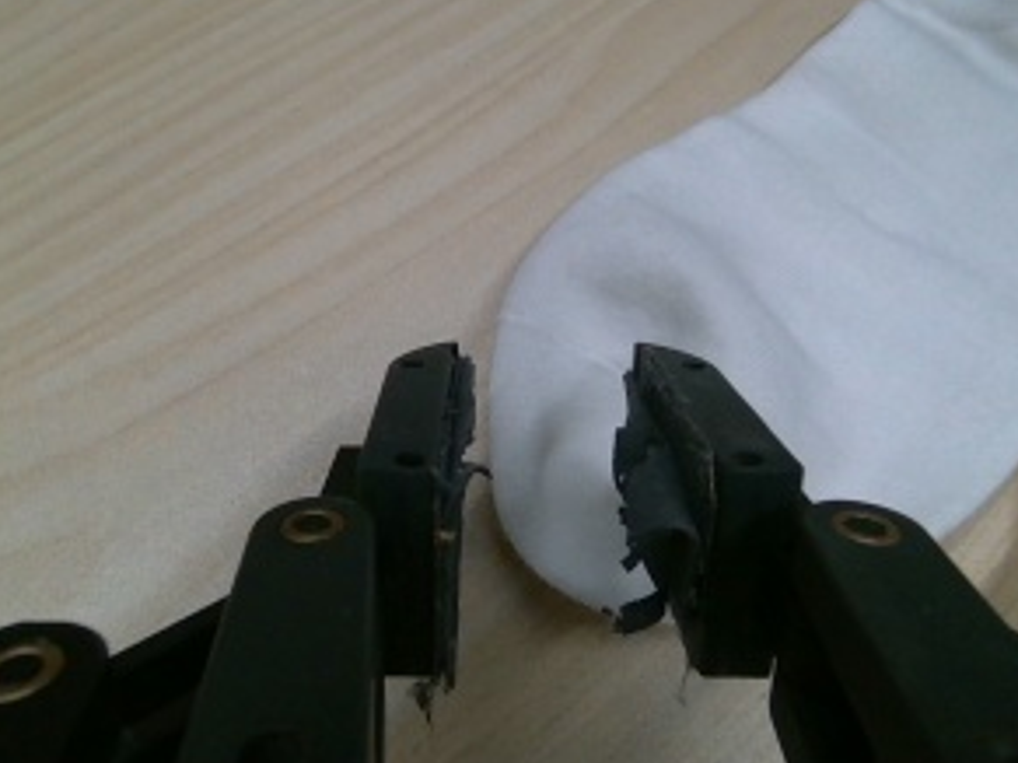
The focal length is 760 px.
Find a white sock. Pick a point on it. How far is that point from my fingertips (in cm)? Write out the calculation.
Where the fingertips would meet: at (551, 414), depth ≈ 11.2 cm
White sock: at (907, 239), depth ≈ 14.1 cm
Forward = object depth − fingertip depth = 14.1 − 11.2 = 2.9 cm
Right of the fingertips ≈ 7.0 cm
Down from the fingertips ≈ -3.1 cm
Total distance = √(forward² + right² + down²) = √(2.9² + 7.0² + (-3.1)²) = 8.2 cm
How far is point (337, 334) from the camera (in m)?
0.13
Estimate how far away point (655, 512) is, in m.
0.08
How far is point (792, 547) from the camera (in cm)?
6.9
